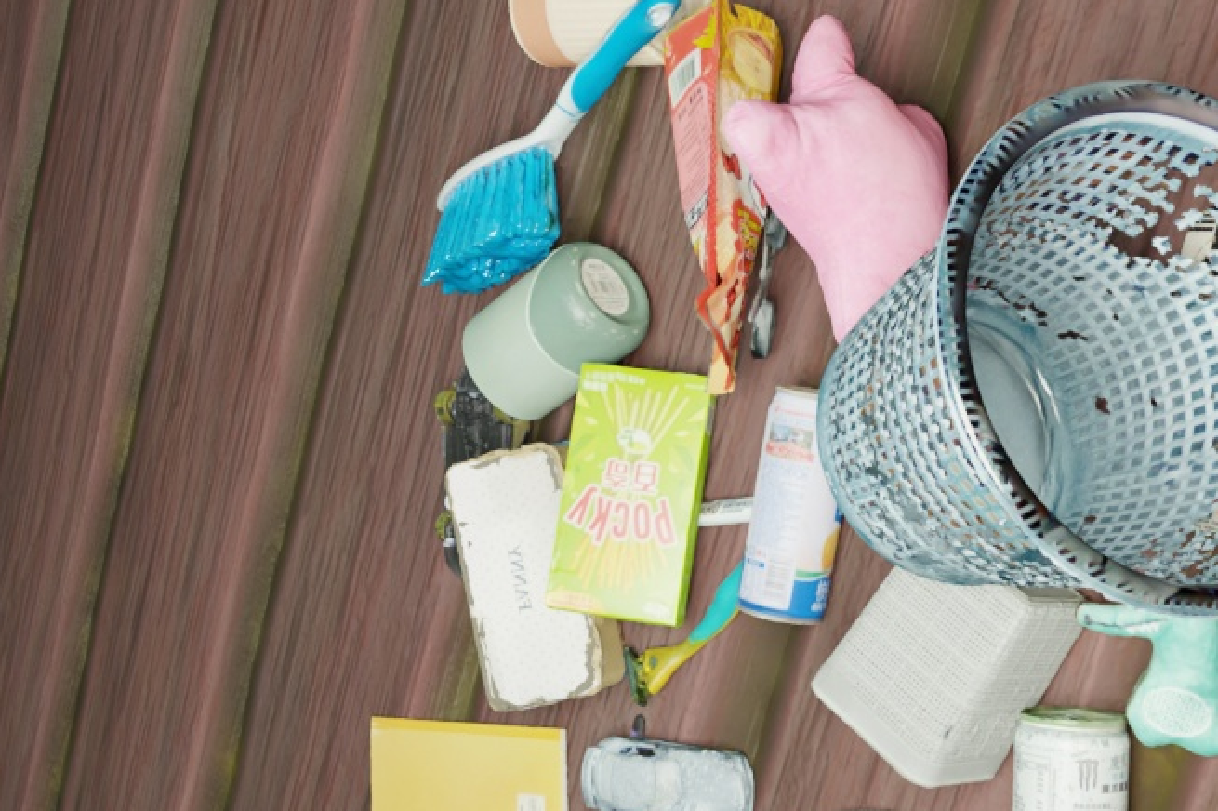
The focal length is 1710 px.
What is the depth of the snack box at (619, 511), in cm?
106.3
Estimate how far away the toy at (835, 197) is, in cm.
91.5
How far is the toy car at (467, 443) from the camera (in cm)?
119.4
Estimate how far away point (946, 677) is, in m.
0.865
